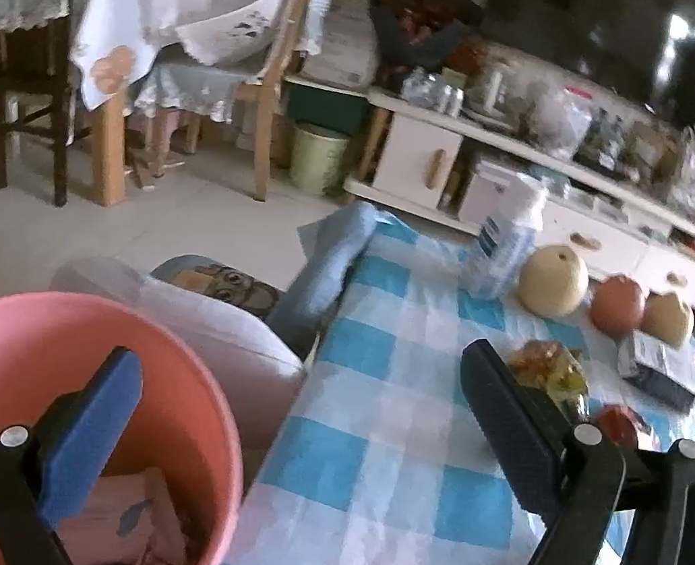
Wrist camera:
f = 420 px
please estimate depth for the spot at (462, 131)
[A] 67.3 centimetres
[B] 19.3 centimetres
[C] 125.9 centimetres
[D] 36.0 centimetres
[C] 125.9 centimetres
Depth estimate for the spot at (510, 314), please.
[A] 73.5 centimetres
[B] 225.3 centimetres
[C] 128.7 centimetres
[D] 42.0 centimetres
[D] 42.0 centimetres
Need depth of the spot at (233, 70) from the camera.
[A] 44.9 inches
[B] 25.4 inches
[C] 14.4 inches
[A] 44.9 inches
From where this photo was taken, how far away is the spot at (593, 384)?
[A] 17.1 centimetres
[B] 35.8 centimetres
[B] 35.8 centimetres
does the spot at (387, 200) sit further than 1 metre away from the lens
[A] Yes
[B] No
[A] Yes
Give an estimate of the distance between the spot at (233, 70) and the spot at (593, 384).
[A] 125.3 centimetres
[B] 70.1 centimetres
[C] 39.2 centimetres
[A] 125.3 centimetres
